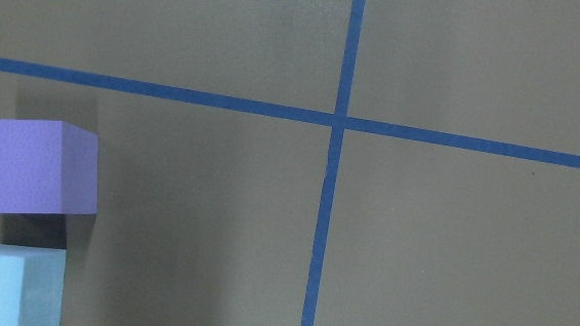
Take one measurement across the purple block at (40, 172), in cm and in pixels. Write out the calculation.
Real size ≈ 6.1 cm
Endpoints: (40, 120), (40, 213)
Size in pixels = 213 − 120 = 93 px
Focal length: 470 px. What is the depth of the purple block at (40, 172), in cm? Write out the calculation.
Depth = focal length × real size / size in pixels = 470 × 6.1 / 93 = 30.8 cm
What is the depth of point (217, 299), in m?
0.377
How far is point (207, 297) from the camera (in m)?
0.376
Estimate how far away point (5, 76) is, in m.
0.366
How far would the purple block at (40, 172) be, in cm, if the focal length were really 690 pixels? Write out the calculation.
Depth = focal length × real size / size in pixels = 690 × 6.1 / 93 = 45.3 cm
